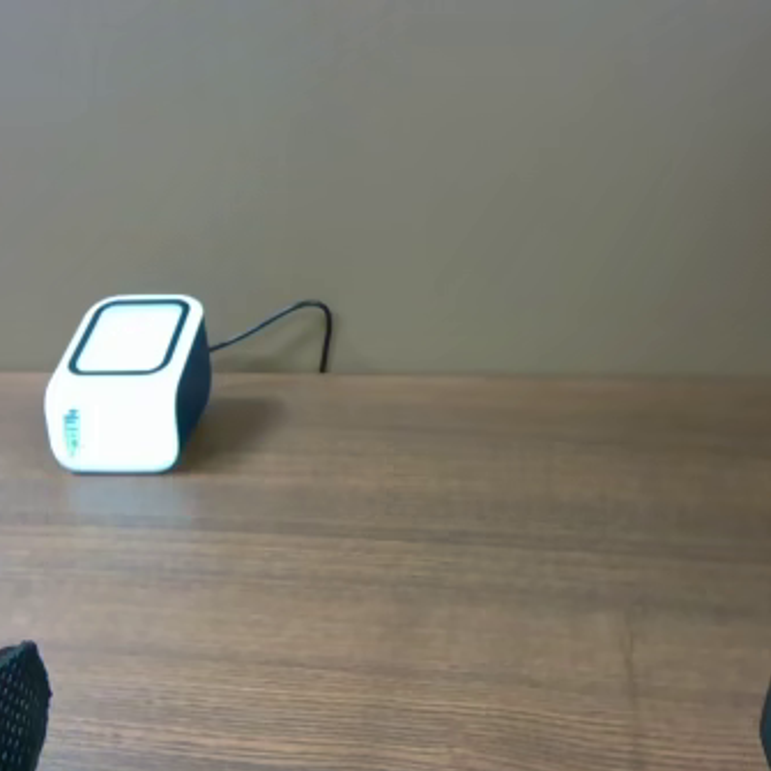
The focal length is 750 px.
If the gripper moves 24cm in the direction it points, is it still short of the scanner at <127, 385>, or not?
Yes.

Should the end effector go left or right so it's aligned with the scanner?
left

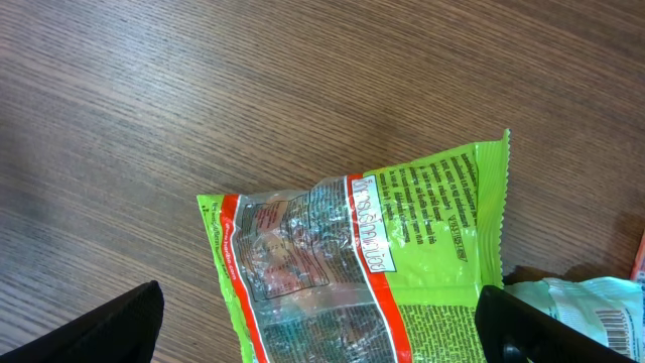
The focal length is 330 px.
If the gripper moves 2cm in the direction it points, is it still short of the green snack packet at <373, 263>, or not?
Yes.

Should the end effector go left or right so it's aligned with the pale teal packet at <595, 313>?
right

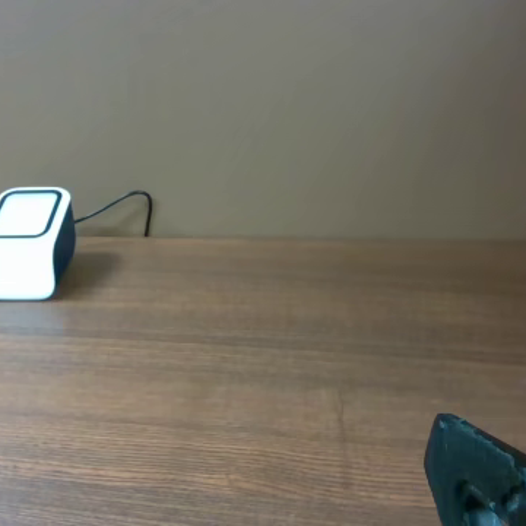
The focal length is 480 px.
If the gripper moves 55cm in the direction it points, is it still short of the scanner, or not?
No.

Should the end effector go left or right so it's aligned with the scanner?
left

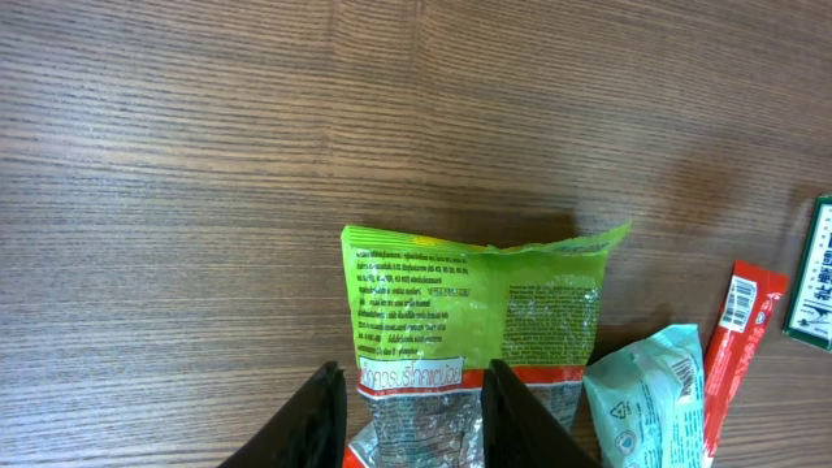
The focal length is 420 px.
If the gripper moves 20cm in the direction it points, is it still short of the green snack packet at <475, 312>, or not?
No.

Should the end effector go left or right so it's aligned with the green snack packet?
right

